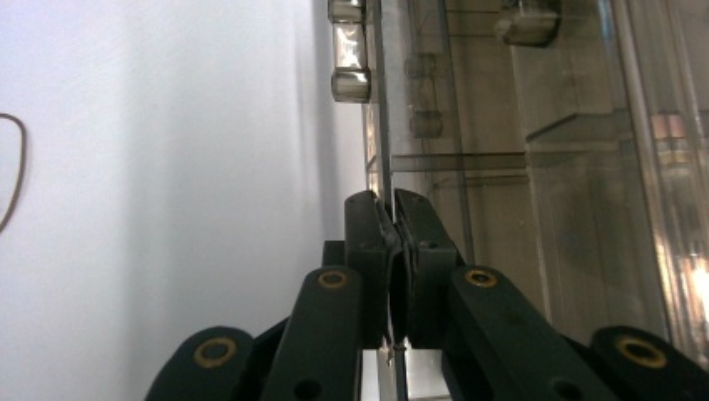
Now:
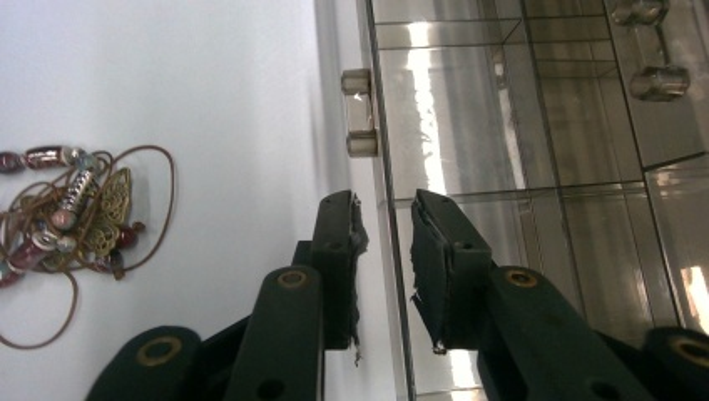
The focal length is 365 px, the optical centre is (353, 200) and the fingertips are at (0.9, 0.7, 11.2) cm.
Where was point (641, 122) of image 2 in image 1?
[520, 76]
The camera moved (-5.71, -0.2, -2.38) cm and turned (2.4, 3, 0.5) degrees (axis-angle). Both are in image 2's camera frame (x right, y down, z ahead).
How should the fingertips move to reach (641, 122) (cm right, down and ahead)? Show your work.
Same point in image 1: (520, 76)
Lens distortion: small
Without the rotation = (520, 76) rotated by (-2.4, -3, -0.5) degrees = (494, 94)
Disparity in x = 494 - 641 = -147 px
Pixels from centre = 494 - 353 = 141 px
Depth = (focal length * move right - pixels from centre * move ahead) / disparity = (365 * (-5.71) - 141 * (-2.38)) / (-147) = (-2084.15 - (-335.58)) / (-147) = -1748.57 / (-147) = 11.9 cm
Right of the camera = (x - centre x) * depth / focal length = (641 - 353) * 11.9 / 365 = 9.4 cm
Down from the camera = (y - centre y) * depth / focal length = (122 - 200) * 11.9 / 365 = -2.5 cm
Offset = (right, down, depth) - fingertips = (9.4, -2.5, 11.9) - (0.9, 0.7, 11.2) = (8.5, -3.2, 0.7) cm
If I closed now, would that point be between the fingertips? no
